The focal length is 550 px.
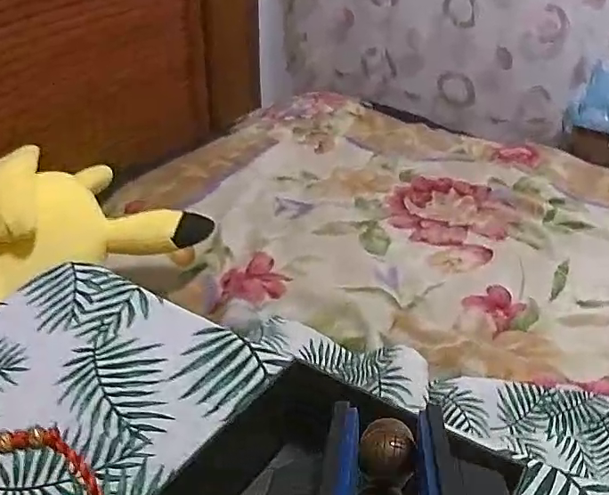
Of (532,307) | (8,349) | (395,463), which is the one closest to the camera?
(395,463)

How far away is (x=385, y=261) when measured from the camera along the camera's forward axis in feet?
3.051

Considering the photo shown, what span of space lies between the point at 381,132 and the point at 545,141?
0.879 metres

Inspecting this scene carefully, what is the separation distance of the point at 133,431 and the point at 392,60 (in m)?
2.014

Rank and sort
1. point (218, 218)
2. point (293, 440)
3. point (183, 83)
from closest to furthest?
point (293, 440), point (218, 218), point (183, 83)

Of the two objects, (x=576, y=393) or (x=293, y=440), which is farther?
(x=576, y=393)

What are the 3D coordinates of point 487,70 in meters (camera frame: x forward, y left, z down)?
(1.892, -0.661, -0.670)

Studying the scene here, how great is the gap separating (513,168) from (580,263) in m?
0.376

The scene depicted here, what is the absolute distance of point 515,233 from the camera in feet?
3.265

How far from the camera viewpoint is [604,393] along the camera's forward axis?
63.2 centimetres

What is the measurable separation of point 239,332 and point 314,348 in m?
0.118

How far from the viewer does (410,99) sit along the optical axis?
6.957 feet

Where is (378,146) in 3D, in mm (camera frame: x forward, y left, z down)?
(1327, -178, -249)

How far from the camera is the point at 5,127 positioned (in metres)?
0.923

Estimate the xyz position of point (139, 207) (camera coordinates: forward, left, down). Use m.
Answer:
(0.993, 0.309, -0.076)

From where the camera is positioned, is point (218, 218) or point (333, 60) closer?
point (218, 218)

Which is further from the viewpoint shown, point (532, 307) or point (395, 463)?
point (532, 307)

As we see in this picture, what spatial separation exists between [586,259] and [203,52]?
1.036 meters

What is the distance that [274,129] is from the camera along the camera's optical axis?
1352 mm

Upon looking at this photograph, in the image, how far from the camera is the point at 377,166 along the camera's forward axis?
125.3 centimetres

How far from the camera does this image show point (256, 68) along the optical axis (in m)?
2.408

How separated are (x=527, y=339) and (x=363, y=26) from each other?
167.4 cm

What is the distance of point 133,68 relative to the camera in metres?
1.168
